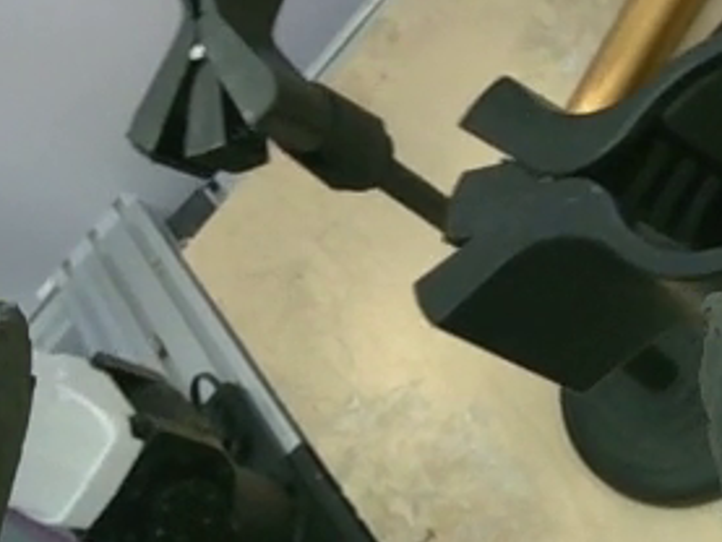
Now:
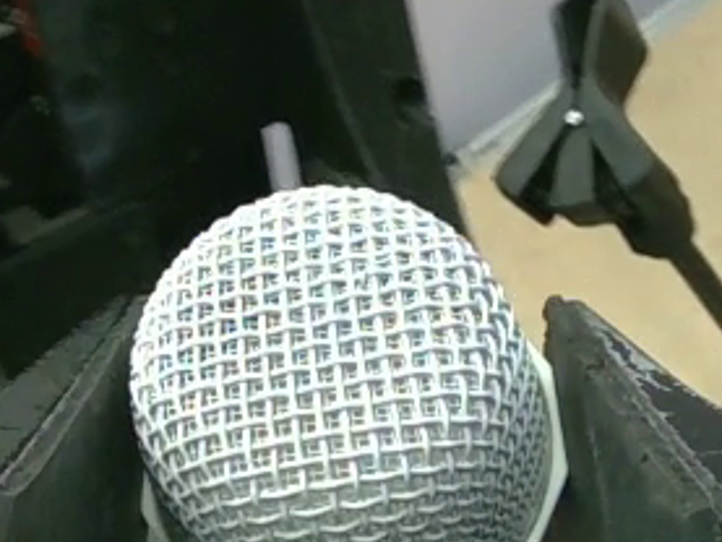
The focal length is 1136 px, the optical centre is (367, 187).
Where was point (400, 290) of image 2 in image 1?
moved
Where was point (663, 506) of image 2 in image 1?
on the gripper
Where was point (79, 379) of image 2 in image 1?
on the gripper
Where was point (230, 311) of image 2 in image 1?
out of view
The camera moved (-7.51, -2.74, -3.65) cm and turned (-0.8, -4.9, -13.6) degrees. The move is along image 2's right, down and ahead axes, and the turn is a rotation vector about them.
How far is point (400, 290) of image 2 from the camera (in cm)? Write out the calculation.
Match in image 1: it moved, so can't triangulate
Estimated depth ~ 12.0 cm
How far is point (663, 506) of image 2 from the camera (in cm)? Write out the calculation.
Match in image 1: it moves with the camera, so can't triangulate
Estimated depth ~ 8.7 cm
